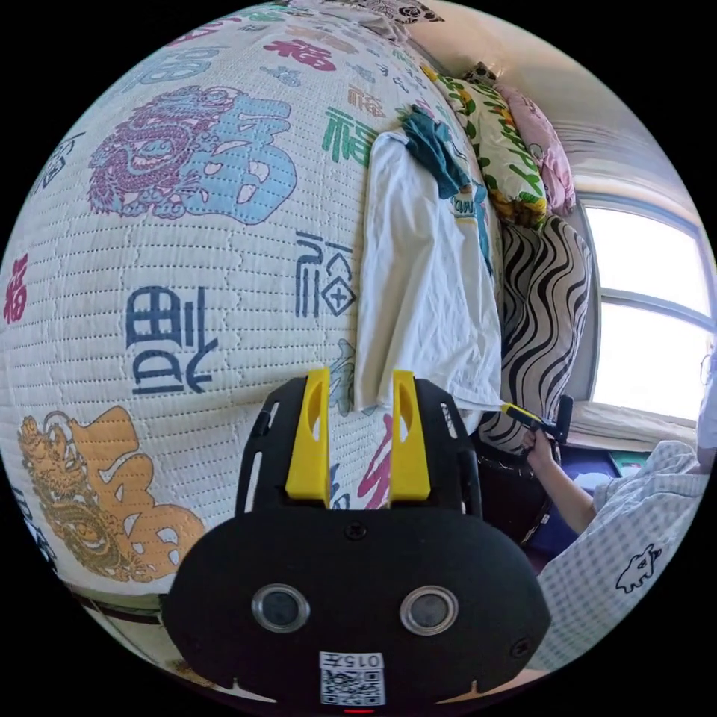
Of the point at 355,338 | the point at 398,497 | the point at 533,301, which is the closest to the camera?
the point at 398,497

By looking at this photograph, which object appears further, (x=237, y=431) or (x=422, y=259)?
(x=422, y=259)

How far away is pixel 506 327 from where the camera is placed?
2.755 ft

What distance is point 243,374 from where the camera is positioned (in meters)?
0.134

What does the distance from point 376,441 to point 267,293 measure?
199mm

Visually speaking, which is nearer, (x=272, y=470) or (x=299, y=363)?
(x=272, y=470)

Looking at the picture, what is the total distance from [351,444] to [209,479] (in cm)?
14.3

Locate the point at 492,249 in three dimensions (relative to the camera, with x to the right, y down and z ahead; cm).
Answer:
(48.3, -43.0, 62.0)

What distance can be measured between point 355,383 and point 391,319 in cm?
8.0

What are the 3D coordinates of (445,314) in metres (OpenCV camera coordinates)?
(0.131, -0.081, 0.310)

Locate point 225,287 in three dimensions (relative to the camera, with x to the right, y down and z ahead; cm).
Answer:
(-9.0, -5.1, 11.6)

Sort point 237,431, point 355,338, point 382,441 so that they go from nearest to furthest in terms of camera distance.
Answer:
point 237,431 → point 355,338 → point 382,441

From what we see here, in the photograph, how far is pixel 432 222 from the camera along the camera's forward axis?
9.74 inches

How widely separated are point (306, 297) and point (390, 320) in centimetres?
10.0

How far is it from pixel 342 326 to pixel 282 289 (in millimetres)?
64

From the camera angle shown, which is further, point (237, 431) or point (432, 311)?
point (432, 311)

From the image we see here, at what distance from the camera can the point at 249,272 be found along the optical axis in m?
0.125

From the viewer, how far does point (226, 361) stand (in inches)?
4.92

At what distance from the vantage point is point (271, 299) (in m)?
0.140

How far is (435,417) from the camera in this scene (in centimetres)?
8.7

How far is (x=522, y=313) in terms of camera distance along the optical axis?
0.687 m

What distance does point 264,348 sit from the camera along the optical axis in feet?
0.467

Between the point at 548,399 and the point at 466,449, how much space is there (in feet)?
2.706
